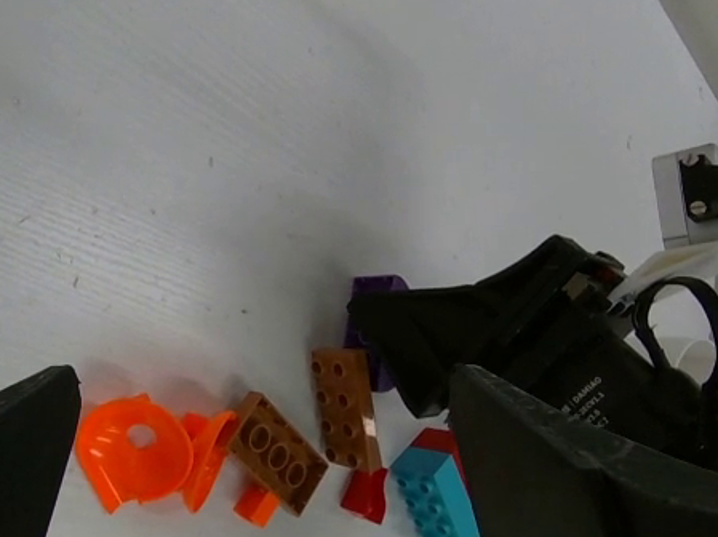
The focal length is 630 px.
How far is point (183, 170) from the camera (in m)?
0.286
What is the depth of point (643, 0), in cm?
60.5
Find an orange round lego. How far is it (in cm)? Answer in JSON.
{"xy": [125, 469], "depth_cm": 26.1}
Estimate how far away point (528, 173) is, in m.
0.470
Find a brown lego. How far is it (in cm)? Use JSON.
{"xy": [341, 389], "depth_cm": 32.1}
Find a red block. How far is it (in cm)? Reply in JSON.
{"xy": [363, 501], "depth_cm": 34.5}
